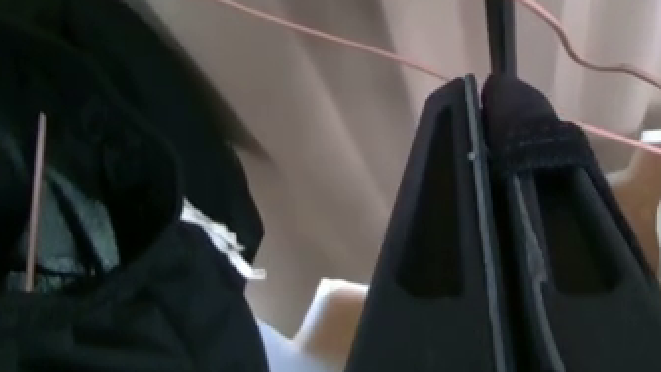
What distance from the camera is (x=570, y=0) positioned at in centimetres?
77.3

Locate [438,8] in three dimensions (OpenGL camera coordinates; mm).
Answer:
(125, 207, -730)

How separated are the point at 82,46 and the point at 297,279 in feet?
2.438

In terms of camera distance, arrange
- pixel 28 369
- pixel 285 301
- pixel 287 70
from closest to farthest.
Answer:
1. pixel 28 369
2. pixel 287 70
3. pixel 285 301

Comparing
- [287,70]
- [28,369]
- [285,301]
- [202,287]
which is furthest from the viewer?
[285,301]

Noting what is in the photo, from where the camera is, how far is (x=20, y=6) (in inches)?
17.83

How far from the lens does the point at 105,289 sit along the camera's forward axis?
1.355 ft

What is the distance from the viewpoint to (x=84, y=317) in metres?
0.407

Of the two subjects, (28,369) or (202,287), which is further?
(202,287)

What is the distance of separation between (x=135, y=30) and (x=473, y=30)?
16.36 inches

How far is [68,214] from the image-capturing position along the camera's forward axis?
0.487 meters

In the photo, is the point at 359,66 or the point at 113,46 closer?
the point at 113,46

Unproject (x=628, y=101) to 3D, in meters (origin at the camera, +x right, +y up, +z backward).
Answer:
(0.517, 0.145, -1.052)

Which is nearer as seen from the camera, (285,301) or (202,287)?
(202,287)

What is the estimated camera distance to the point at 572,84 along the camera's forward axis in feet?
3.135

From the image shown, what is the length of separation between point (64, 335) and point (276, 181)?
50.2 centimetres

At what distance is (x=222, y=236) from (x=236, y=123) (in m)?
0.244

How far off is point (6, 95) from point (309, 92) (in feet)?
1.238

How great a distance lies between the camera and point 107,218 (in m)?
0.496

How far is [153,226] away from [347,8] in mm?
316

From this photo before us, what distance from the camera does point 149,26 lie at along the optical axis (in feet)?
1.916

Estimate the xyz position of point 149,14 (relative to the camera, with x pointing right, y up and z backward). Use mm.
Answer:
(-155, 151, -583)

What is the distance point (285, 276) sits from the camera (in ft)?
3.748
